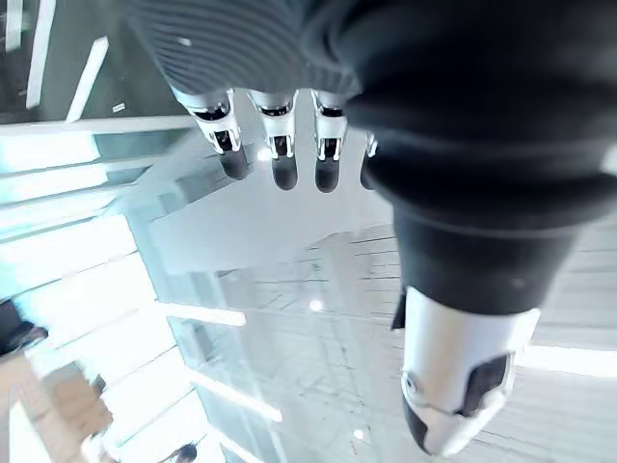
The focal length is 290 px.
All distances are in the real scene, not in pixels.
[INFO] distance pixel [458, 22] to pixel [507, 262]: 0.048 m
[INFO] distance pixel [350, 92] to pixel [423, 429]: 0.155 m
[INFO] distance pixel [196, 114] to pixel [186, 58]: 0.041 m
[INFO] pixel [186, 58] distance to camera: 0.071 m
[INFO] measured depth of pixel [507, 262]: 0.065 m
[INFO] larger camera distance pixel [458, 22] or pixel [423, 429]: pixel [423, 429]
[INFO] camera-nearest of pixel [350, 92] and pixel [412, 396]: pixel [350, 92]
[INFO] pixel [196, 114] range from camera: 0.110 m
